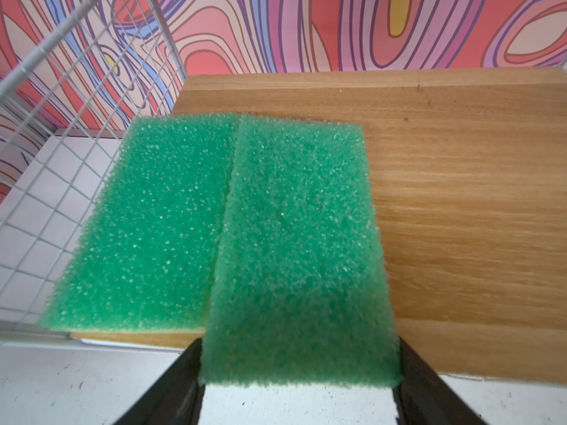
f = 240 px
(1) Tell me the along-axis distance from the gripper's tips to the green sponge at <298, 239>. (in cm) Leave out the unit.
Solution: 2.2
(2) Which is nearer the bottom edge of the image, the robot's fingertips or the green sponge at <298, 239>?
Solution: The robot's fingertips
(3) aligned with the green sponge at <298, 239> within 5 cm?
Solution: Yes
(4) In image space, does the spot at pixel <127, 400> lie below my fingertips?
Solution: Yes
